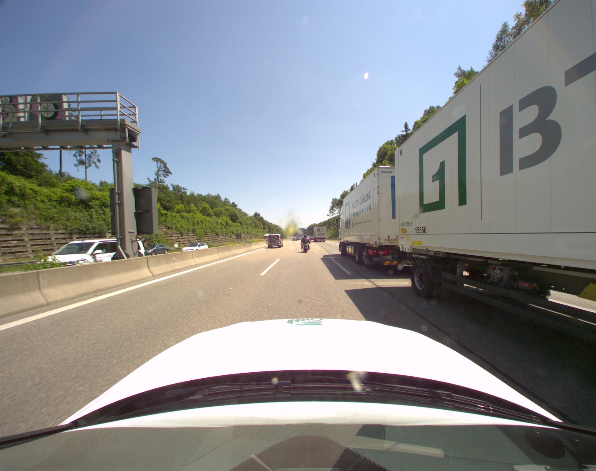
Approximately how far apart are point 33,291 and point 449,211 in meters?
9.02

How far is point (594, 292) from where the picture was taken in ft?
7.84

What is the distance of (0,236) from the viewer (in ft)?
70.9

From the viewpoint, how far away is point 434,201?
4.70 meters

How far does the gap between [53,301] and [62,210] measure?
3312cm

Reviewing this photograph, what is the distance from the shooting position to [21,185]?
23943 millimetres

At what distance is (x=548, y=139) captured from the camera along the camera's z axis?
2483 mm

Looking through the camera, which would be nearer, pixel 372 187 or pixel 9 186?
pixel 372 187

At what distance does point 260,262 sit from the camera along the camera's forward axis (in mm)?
13127

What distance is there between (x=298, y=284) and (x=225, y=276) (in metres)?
3.23

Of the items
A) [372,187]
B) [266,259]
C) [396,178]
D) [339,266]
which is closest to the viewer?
[396,178]

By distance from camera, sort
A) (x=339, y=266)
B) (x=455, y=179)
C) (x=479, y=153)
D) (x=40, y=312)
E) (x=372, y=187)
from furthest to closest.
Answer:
(x=339, y=266) > (x=372, y=187) > (x=40, y=312) > (x=455, y=179) > (x=479, y=153)

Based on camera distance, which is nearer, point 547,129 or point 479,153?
point 547,129

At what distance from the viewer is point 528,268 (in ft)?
10.7

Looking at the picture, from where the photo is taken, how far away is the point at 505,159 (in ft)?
9.91

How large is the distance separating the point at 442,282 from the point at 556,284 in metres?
1.69

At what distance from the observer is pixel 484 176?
3.39 metres

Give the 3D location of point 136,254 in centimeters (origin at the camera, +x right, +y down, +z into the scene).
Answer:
(-685, 83, 923)

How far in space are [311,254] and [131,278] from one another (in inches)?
475

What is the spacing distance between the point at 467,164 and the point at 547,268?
1.86 meters

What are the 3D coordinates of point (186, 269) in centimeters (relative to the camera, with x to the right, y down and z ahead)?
(-552, 167, 1062)

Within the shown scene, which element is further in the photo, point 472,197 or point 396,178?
point 396,178

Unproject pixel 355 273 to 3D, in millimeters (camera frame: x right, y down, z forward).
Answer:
(2126, 1531, 8898)
